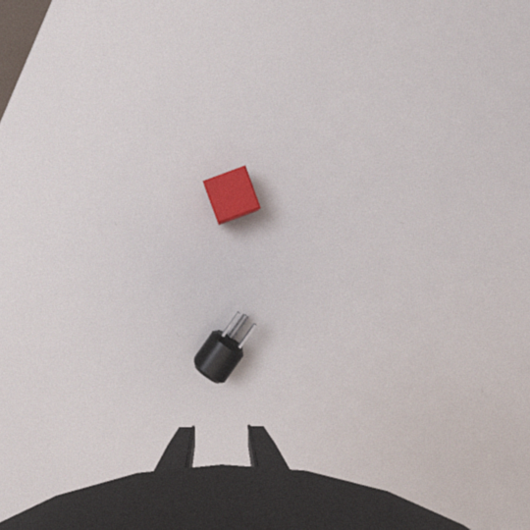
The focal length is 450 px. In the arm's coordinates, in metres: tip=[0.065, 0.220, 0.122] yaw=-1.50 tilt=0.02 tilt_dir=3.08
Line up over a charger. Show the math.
Charger: pixel (222, 351)
Going straight down, the gripper lands at: (221, 346)
Gap right in the picture ≈ 0.001 m
Gap up in the picture ≈ -0.003 m
Picture right, in the arm's axes = (cos(yaw), sin(yaw)) = (cos(-1.50), sin(-1.50)) = (0.071, -0.997)
Picture up, in the arm's axes = (-sin(yaw), cos(yaw)) = (0.997, 0.071)
Move = gap right × picture right + gap up × picture up = 0.001 × (0.071, -0.997) + (-0.003) × (0.997, 0.071) = (-0.003, -0.001) m
New position = tip + move = (0.065, 0.220) + (-0.003, -0.001) = (0.062, 0.219) m
Length of the move = √((-0.003)² + (-0.001)²) = 0.003 m
Lined up before moving (within 0.02 m)? 0.003 < 0.02, so yes
